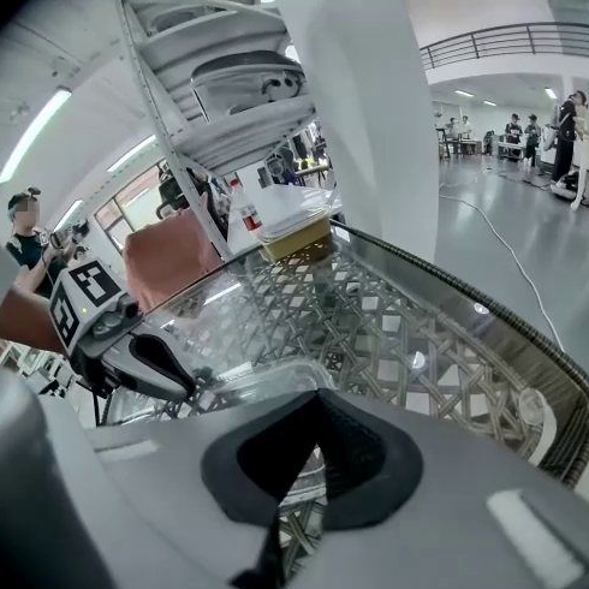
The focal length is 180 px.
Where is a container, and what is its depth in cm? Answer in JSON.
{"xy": [281, 238], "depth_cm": 34.8}
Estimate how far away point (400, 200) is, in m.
0.430
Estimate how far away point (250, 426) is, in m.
0.064
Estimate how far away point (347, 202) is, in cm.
54.5
